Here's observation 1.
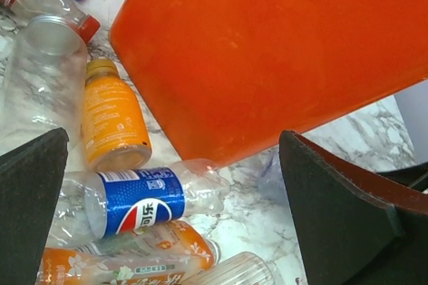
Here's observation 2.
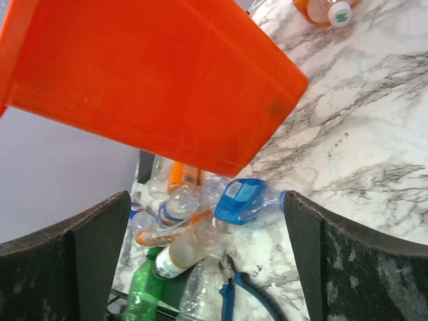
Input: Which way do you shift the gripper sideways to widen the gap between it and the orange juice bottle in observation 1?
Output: Right
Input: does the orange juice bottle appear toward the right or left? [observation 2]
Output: Right
